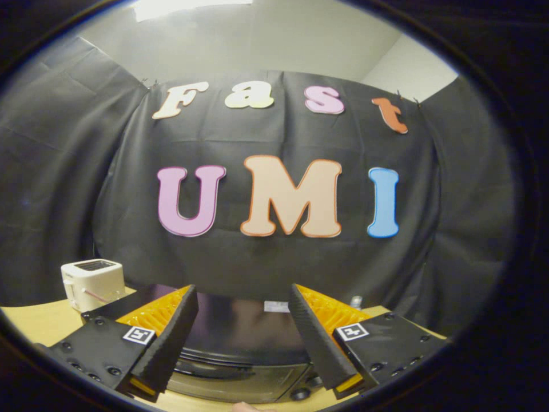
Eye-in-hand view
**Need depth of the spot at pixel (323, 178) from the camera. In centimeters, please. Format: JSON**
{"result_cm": 64.1}

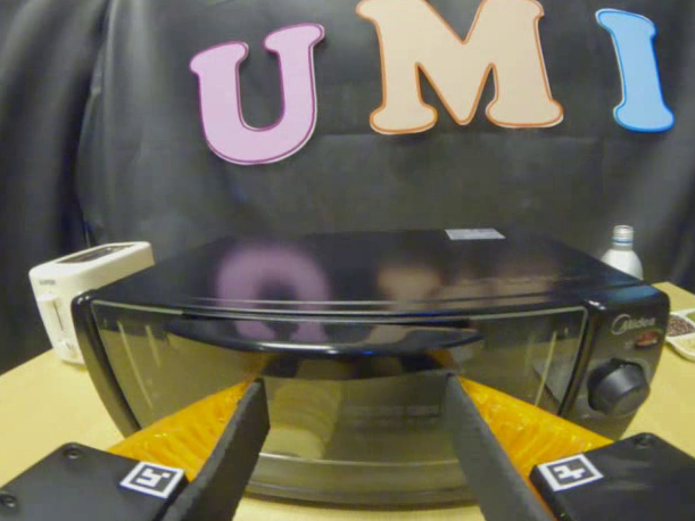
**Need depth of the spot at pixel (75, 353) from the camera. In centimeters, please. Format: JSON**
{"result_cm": 39.0}

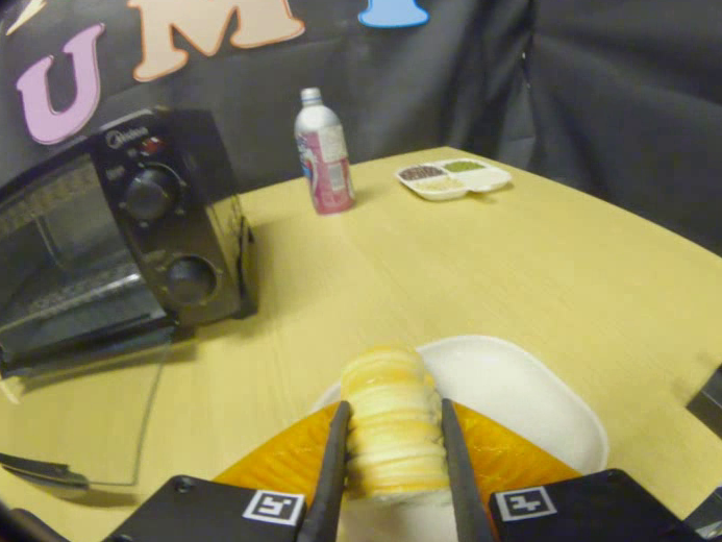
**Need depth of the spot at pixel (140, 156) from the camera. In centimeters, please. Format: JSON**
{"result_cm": 17.7}

